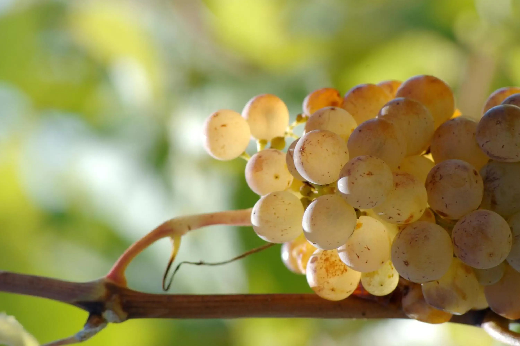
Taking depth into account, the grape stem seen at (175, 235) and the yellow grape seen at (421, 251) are 6.1 cm apart.
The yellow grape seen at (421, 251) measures 1.3 cm across.
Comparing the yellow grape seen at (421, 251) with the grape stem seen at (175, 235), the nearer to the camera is the yellow grape.
